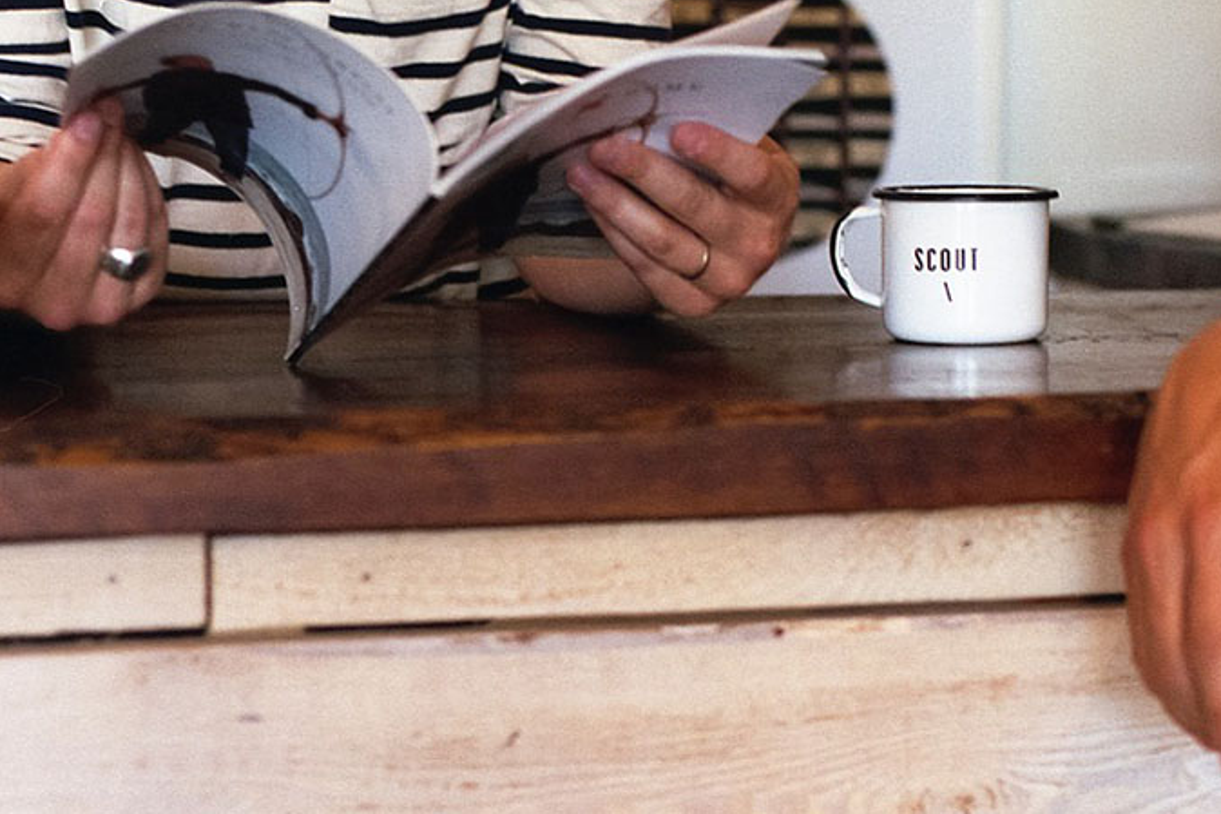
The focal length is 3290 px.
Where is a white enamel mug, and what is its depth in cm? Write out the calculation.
Location: (955, 260)
Endpoints: (828, 251), (1044, 267)
Span in the image = √((1044 - 828)² + (267 - 251)²) = 217 px
Real span ≈ 10.4 cm
Depth = focal length · real span / span in the image = 3290 · 10.4 / 217 = 157.7 cm
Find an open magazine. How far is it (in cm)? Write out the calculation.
Location: (388, 155)
Endpoints: (64, 115), (819, 73)
Span in the image = √((819 - 64)² + (115 - 73)²) = 756 px
Real span ≈ 33.1 cm
Depth = focal length · real span / span in the image = 3290 · 33.1 / 756 = 144.0 cm
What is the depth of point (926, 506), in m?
1.372
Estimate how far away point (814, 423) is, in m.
1.353
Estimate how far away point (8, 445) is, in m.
1.293
